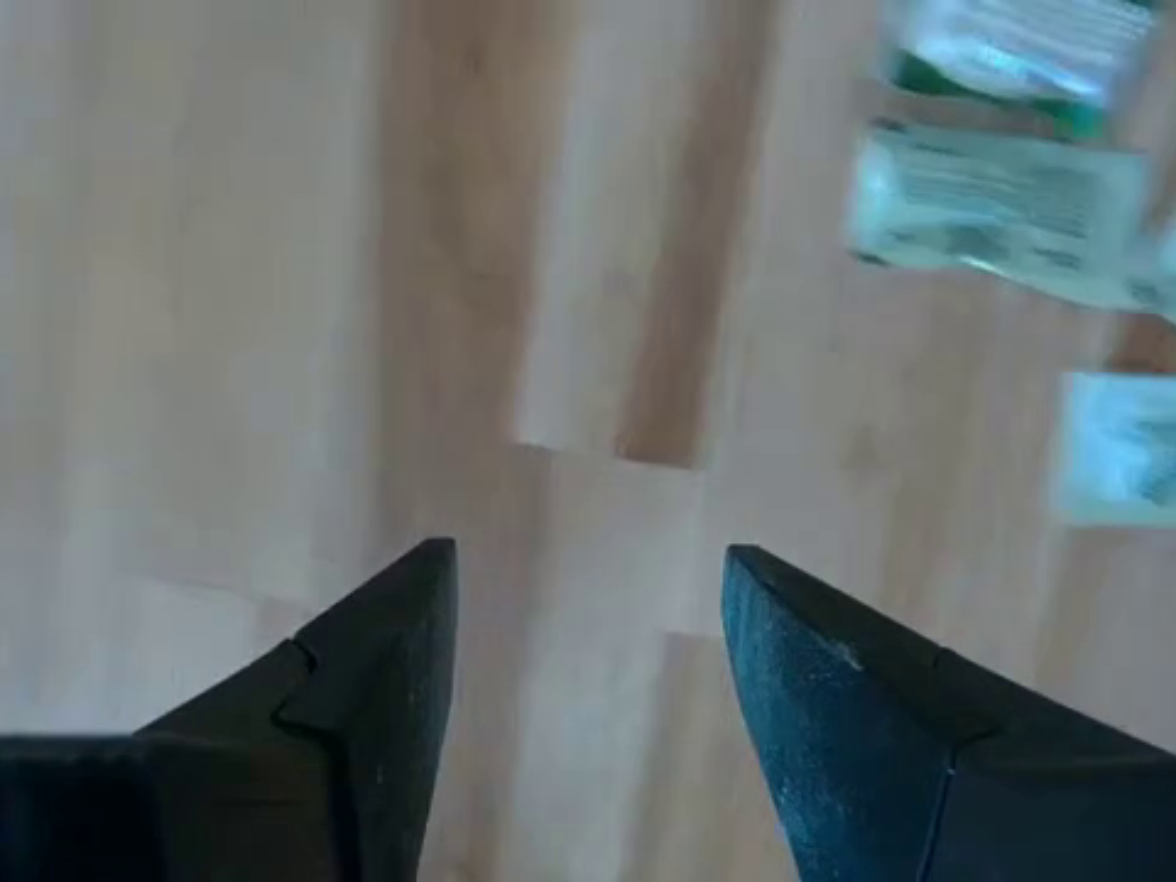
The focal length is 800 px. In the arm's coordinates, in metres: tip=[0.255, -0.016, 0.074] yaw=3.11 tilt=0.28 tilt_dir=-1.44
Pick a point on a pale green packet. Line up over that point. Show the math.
Pale green packet: pixel (1010, 207)
Going straight down, the gripper lands at: (590, 504)
Error right in the image: about 0.094 m
Error up in the image: about 0.068 m
Image right, in the arm's axes = (cos(yaw), sin(yaw)) = (cos(3.11), sin(3.11)) = (-1.000, 0.032)
Image up, in the arm's axes = (-sin(yaw), cos(yaw)) = (-0.032, -1.000)
Move = error right * image right + error up * image up = 0.094 * (-1.000, 0.032) + 0.068 * (-0.032, -1.000) = (-0.096, -0.065) m
Target = tip + move = (0.255, -0.016) + (-0.096, -0.065) = (0.159, -0.081) m
Distance to move = sqrt((-0.096)^2 + (-0.065)^2) = 0.116 m
Lined up already (within 0.02 m)? 0.116 >= 0.02, so no
